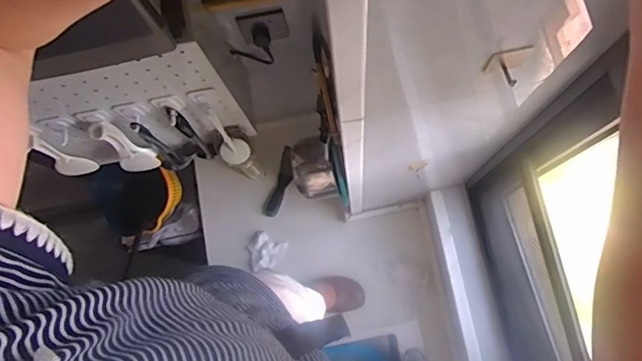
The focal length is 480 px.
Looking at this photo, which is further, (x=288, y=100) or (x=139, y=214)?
(x=139, y=214)

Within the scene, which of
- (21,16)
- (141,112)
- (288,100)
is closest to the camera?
(21,16)

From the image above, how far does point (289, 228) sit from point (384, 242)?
269 mm

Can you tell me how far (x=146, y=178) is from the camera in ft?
4.76

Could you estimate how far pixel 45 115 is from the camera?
765mm

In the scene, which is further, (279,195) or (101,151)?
(279,195)

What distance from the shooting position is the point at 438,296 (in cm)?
125.7

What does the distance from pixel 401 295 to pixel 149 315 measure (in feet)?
3.62

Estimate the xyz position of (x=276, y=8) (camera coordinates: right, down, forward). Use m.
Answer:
(-0.079, -0.310, 0.866)

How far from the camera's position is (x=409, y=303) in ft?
4.22

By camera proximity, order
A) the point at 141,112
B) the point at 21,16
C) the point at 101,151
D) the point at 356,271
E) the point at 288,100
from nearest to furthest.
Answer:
the point at 21,16 < the point at 141,112 < the point at 101,151 < the point at 288,100 < the point at 356,271

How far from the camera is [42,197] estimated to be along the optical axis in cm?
134.4

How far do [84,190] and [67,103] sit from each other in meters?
0.70

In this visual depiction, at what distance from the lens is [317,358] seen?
1.551 ft

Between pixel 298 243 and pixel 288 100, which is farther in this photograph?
pixel 298 243

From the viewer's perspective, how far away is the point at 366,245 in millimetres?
1328

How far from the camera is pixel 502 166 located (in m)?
0.92

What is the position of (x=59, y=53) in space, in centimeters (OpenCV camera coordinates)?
(-30.5, -14.8, 57.6)

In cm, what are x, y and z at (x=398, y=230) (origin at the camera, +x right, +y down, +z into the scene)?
(21.3, 13.8, 130.6)

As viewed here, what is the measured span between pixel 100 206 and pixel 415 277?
0.92 metres

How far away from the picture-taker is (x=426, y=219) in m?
1.28

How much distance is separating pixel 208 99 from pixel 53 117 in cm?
24.0

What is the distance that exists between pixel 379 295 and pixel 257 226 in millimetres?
386
